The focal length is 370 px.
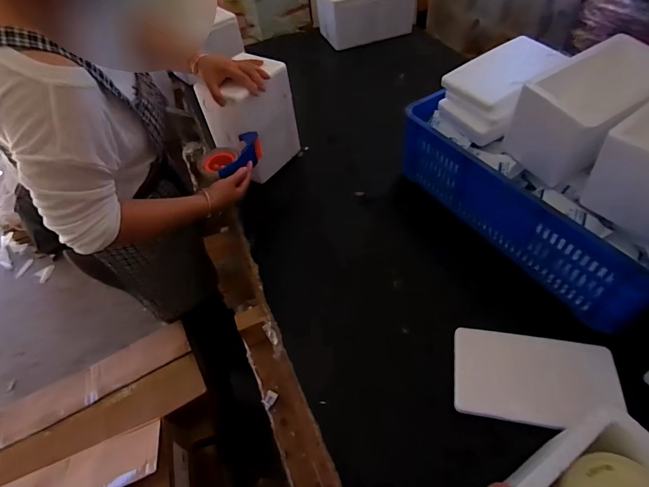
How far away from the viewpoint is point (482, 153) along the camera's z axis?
0.765 m

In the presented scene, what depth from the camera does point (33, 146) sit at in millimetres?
531

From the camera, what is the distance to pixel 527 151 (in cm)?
69.3

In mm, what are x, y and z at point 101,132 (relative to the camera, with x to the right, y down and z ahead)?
(-337, -170, 579)

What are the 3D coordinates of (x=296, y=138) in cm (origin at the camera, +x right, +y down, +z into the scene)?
(-7.4, -29.0, 101.8)

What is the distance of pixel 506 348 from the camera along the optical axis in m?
0.635

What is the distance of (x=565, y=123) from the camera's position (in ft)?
1.888

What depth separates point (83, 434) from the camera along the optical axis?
3.124ft

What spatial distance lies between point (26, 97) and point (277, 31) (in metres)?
1.233

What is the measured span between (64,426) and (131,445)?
1.170ft

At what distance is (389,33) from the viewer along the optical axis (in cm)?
142.7

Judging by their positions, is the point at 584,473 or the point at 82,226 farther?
the point at 82,226

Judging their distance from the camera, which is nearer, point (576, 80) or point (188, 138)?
point (576, 80)

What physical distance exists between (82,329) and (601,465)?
6.162 feet

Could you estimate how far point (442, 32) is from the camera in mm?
1868

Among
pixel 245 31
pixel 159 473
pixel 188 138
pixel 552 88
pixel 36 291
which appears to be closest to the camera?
pixel 159 473

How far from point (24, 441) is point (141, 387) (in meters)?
0.275

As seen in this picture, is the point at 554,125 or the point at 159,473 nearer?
the point at 554,125

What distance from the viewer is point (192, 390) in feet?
3.199

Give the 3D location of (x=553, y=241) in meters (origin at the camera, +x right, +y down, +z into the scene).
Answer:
(0.409, -0.004, 0.636)

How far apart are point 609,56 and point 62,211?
1.017 m

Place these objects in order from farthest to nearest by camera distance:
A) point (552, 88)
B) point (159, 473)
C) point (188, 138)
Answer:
point (188, 138), point (552, 88), point (159, 473)

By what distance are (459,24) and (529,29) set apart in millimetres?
407
